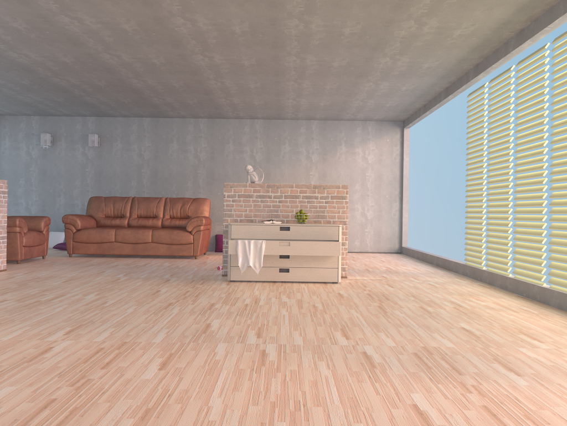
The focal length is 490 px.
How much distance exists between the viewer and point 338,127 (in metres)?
9.20

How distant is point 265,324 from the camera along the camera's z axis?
3.19 metres

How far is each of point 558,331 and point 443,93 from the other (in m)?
4.47

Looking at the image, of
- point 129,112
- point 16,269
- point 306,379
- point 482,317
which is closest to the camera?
point 306,379

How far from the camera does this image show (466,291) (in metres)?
4.73

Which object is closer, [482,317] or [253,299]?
[482,317]

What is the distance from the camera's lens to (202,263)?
22.5ft

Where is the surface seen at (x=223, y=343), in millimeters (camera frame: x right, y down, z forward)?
(-334, 722, 2730)

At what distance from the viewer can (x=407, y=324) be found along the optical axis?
3.26 m

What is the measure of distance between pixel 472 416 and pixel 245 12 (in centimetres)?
367

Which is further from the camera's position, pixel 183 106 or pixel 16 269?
pixel 183 106

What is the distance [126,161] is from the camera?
9220 millimetres

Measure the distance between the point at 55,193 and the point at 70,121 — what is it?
53.9 inches

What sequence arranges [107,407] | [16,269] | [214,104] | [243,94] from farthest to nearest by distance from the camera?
1. [214,104]
2. [243,94]
3. [16,269]
4. [107,407]

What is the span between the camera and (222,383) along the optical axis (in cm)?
209

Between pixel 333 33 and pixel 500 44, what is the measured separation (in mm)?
1736

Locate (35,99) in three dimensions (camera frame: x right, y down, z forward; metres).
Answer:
(-3.96, -1.81, 7.83)

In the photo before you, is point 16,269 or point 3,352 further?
point 16,269

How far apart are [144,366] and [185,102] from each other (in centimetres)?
621

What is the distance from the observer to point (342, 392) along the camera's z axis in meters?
2.00

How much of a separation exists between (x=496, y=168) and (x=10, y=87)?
21.6ft

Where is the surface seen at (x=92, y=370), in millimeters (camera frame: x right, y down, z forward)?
(-867, 714, 2225)

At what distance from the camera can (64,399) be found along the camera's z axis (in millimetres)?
1889
